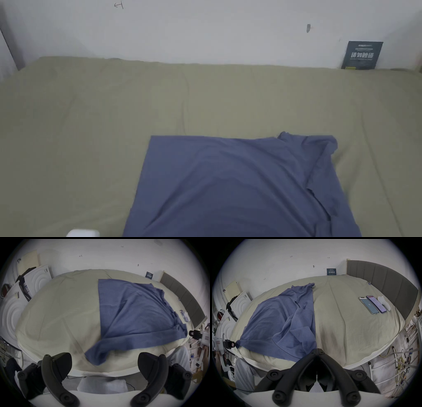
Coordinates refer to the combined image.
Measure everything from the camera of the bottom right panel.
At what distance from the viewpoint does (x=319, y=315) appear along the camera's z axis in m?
0.246

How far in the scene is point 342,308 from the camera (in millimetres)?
261

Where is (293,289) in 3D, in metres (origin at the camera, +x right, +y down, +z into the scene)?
(-0.165, -0.234, 0.379)

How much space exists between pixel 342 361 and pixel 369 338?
0.409 feet

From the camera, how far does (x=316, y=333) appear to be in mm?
200

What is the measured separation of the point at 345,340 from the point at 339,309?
139mm

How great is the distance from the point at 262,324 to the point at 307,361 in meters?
0.321

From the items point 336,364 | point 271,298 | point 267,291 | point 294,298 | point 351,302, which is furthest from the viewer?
point 267,291

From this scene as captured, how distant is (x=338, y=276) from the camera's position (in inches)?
26.59

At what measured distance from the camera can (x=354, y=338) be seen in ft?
0.559

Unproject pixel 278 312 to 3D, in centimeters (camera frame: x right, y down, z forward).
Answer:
(-20.2, -5.5, 28.2)

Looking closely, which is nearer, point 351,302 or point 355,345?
point 355,345

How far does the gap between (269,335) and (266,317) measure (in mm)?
125

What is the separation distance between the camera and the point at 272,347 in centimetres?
17.0

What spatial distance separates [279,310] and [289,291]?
0.181 metres

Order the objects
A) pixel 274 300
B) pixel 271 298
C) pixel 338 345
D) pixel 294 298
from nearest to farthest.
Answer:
1. pixel 338 345
2. pixel 294 298
3. pixel 274 300
4. pixel 271 298

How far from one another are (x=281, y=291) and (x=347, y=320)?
2.169 feet

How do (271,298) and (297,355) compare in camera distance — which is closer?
(297,355)

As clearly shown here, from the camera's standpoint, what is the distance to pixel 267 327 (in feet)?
0.766

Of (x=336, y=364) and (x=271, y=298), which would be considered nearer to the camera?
(x=336, y=364)

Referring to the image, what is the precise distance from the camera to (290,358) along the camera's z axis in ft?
0.488

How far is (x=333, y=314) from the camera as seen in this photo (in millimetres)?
243

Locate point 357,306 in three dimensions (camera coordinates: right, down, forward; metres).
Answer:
(0.204, -0.083, 0.262)
